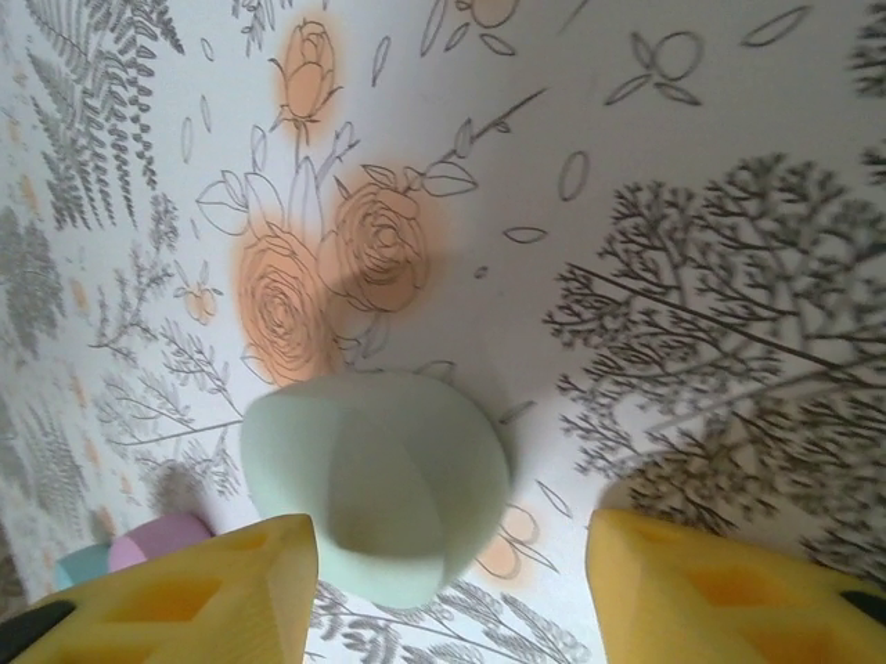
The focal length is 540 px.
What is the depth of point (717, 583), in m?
0.072
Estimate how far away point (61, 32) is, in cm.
18.4
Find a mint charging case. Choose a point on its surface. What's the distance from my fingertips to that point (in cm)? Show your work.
Where the fingertips would meet: at (453, 537), depth ≈ 9.3 cm
Mint charging case: at (374, 484), depth ≈ 8.8 cm
Ahead = object depth - fingertip depth = 8.8 - 9.3 = -0.5 cm
Right of the fingertips ≈ -1.3 cm
Down from the fingertips ≈ -1.1 cm
Total distance = sqrt(ahead^2 + right^2 + down^2) = sqrt((-0.5)^2 + (-1.3)^2 + (-1.1)^2) = 1.8 cm
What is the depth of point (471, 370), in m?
0.103
